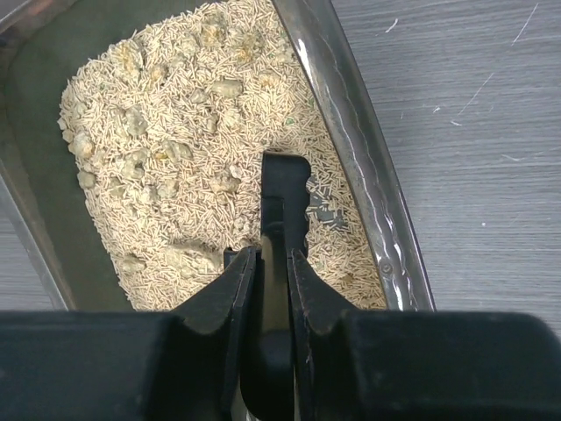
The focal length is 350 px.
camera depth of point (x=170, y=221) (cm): 29.1
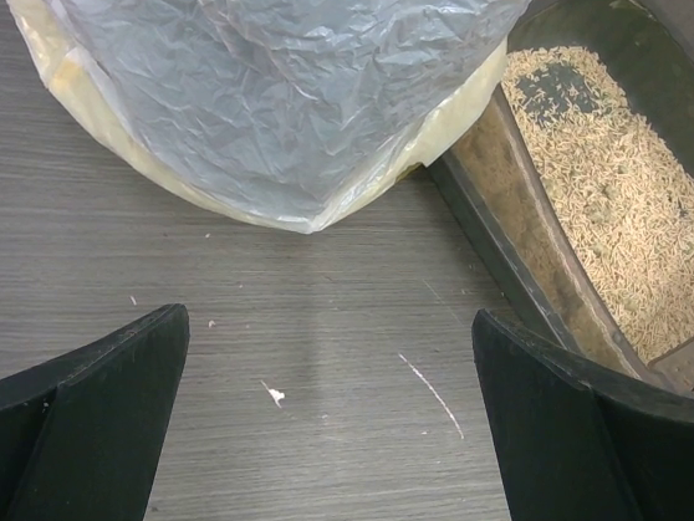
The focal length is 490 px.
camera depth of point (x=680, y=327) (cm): 41.2
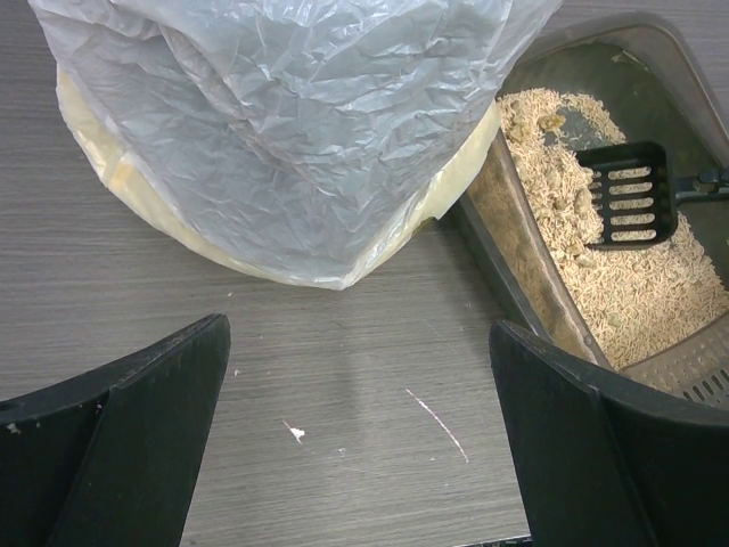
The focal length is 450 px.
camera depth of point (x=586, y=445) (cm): 8.6
